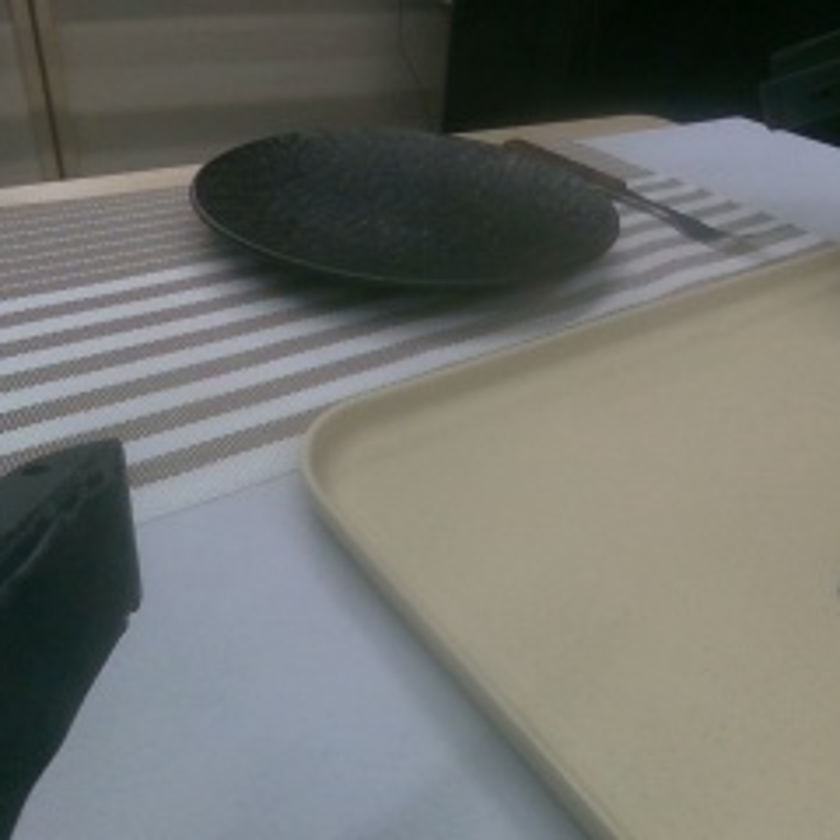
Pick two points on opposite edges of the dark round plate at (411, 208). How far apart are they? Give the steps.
True span: about 20.3 cm
Edge pixels: (193, 192), (616, 222)
Span in the image = sqrt((616 - 193)^2 + (222 - 192)^2) = 424 px
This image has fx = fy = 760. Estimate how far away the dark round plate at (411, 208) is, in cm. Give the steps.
Distance from the camera = focal length * true span / span in the image = 760 * 20.3 / 424 = 36.4 cm
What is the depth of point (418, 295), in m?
0.336
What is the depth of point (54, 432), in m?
0.240
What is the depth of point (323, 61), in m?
1.618
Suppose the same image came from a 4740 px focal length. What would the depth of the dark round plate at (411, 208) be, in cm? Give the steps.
Distance from the camera = focal length * true span / span in the image = 4740 * 20.3 / 424 = 226.9 cm
